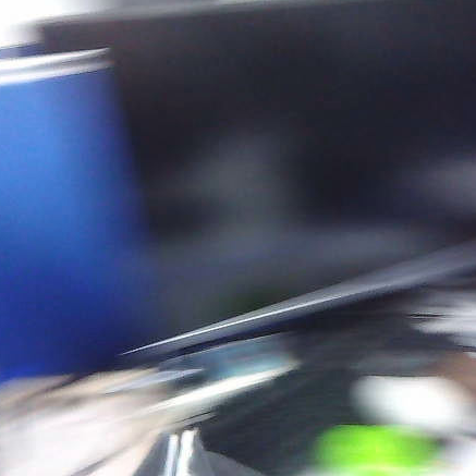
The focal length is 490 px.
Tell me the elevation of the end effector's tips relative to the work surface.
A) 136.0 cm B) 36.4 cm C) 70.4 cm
B)
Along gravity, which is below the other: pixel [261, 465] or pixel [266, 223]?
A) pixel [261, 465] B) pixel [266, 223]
A)
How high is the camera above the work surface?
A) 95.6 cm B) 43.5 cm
B)
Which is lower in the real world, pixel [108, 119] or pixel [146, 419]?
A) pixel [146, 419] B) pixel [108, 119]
A)
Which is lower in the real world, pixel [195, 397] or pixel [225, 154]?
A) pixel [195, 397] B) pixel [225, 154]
A)
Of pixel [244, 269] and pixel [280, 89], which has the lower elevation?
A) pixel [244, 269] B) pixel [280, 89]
A)
